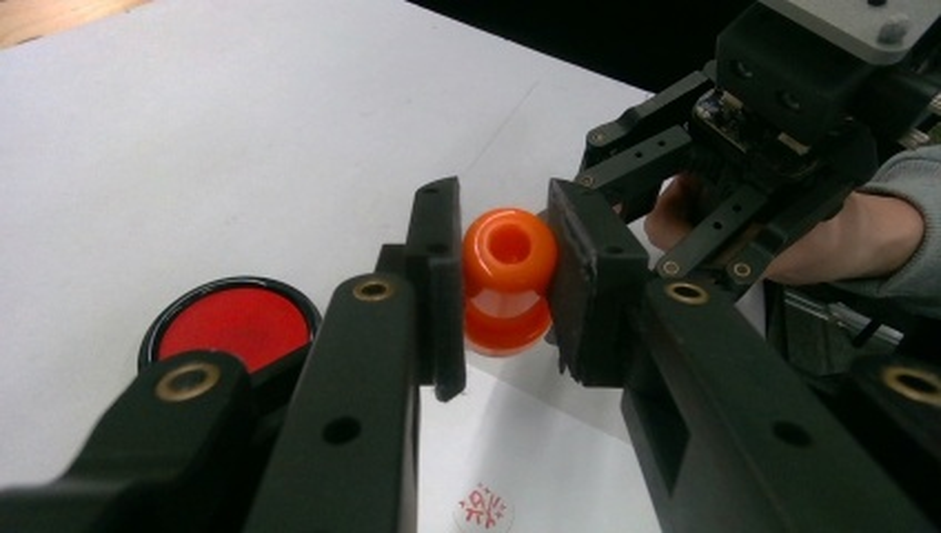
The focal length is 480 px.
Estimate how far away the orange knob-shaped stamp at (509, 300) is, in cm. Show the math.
Real size ≈ 3.5 cm
Endpoints: (509, 209), (509, 354)
Size in pixels = 354 - 209 = 145 px
Distance = focal length × real size / size in pixels = 480 × 3.5 / 145 = 11.6 cm
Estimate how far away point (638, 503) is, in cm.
19.1
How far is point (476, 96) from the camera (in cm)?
38.4
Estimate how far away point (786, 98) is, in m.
0.149
